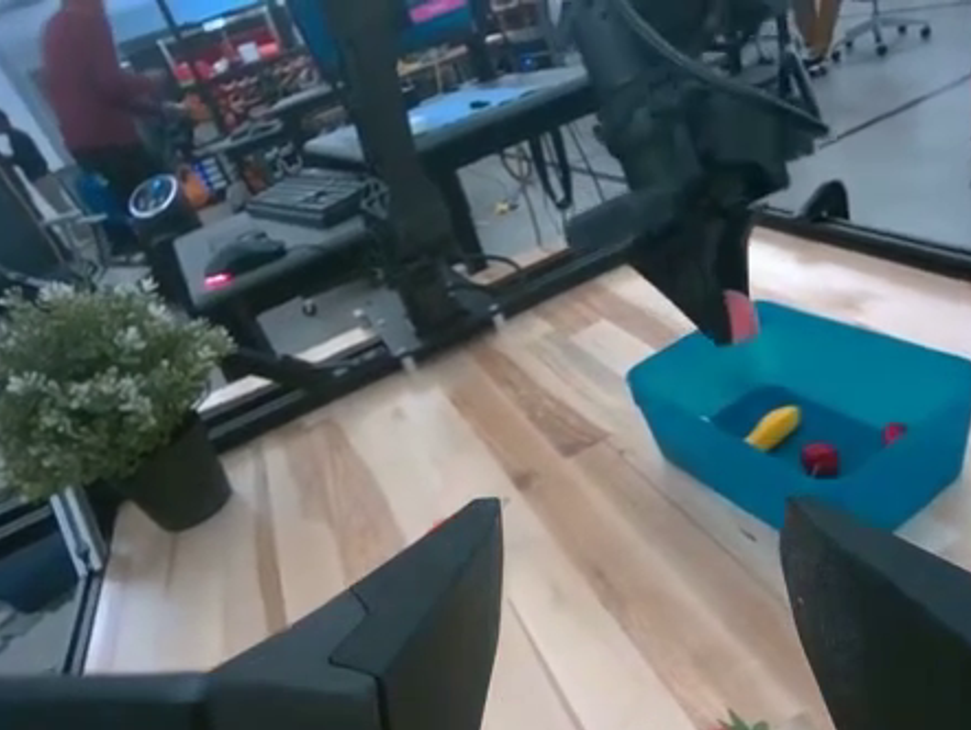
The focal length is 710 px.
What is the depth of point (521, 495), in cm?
51.5
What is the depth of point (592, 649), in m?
0.382
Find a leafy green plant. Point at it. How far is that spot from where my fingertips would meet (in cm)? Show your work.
Where the fingertips would meet: at (644, 522), depth ≈ 10.9 cm
Leafy green plant: at (97, 363), depth ≈ 51.4 cm
Forward = object depth - fingertip depth = 51.4 - 10.9 = 40.5 cm
Right of the fingertips ≈ -35.8 cm
Down from the fingertips ≈ -4.5 cm
Distance = √(forward² + right² + down²) = √(40.5² + (-35.8)² + (-4.5)²) = 54.2 cm
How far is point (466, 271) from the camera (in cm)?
95.0
